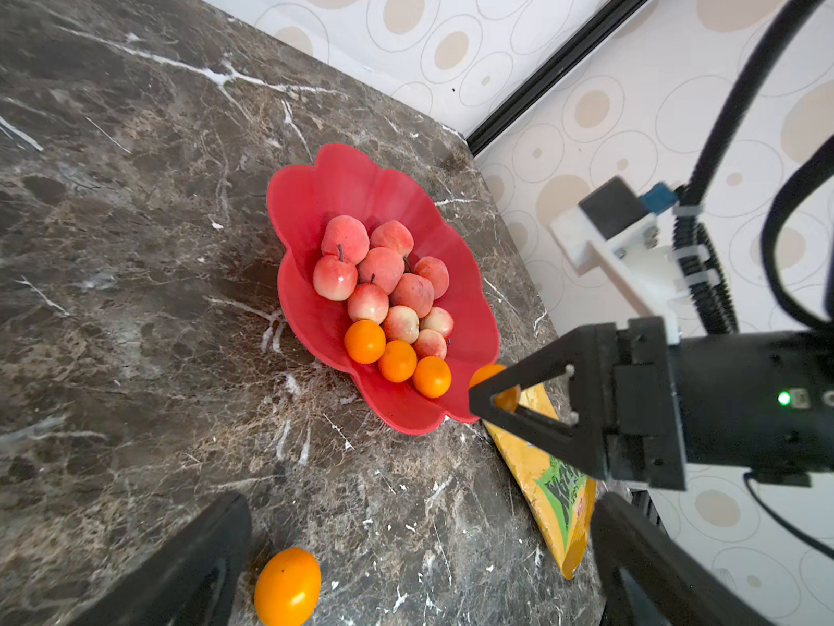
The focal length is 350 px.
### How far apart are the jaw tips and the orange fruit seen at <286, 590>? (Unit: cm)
approximately 13.1 centimeters

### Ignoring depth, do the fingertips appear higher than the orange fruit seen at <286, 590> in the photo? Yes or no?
yes

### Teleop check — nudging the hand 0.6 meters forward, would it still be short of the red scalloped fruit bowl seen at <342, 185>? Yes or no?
no

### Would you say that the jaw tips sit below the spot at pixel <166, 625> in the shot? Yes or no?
no

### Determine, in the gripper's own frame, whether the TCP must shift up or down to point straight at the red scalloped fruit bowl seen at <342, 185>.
up

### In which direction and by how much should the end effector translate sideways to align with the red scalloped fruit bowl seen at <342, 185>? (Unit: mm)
71 millimeters left

